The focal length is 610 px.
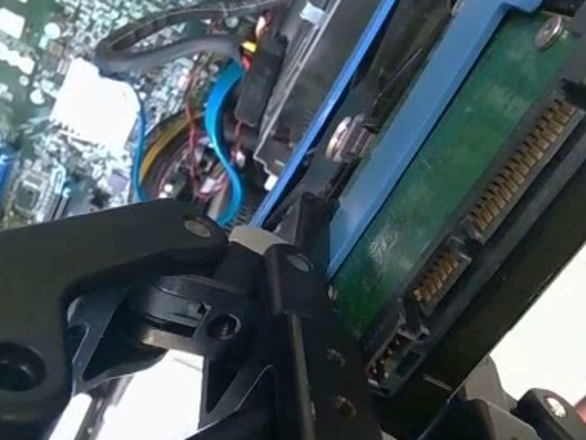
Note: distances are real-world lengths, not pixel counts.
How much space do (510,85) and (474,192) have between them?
0.019m

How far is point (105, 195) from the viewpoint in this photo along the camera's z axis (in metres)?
0.411

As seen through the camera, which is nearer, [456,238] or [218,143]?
[456,238]

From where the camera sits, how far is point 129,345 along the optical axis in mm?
109

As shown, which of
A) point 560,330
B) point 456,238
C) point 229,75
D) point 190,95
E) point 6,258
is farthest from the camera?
point 560,330

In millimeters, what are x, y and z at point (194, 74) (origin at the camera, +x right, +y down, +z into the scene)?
(-57, -85, 369)

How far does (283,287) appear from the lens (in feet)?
0.361

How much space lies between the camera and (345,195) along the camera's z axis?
0.483ft

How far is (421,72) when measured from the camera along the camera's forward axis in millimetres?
138

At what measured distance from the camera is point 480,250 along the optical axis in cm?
10.2

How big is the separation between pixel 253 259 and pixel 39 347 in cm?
5.6

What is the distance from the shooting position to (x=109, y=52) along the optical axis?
209mm

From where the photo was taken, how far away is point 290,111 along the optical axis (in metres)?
0.246

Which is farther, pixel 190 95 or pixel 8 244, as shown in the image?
pixel 190 95

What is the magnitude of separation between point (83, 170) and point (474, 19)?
1.087ft

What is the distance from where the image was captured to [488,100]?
10.9cm

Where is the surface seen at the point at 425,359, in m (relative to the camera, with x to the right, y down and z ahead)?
(0.024, 0.026, 0.109)

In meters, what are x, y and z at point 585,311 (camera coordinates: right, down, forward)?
(0.227, 0.071, 0.453)

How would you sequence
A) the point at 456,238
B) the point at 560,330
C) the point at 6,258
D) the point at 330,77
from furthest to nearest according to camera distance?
the point at 560,330 > the point at 330,77 > the point at 456,238 > the point at 6,258

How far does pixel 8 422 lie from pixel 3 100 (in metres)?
0.367

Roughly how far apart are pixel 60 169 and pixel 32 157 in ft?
0.060

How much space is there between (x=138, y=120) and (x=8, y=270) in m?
0.315
